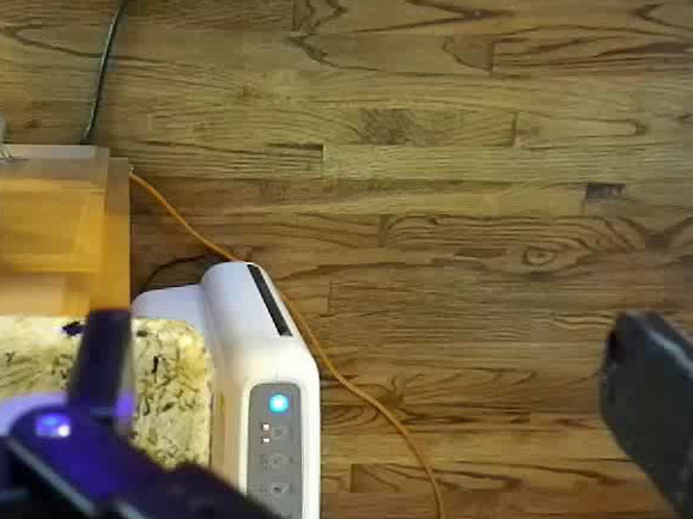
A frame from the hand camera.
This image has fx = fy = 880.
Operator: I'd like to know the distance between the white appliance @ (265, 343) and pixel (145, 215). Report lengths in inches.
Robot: Looks like 19.1 in.
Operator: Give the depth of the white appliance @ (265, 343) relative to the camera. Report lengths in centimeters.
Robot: It's roughly 106.5 cm from the lens.
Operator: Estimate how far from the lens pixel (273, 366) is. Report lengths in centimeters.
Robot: Looks like 101.9 cm.
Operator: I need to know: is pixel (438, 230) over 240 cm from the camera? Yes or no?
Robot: no
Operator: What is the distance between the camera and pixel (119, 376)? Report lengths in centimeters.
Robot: About 12.8 cm.
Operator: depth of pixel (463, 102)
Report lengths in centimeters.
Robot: Pixel (463, 102) sits about 152.8 cm away.
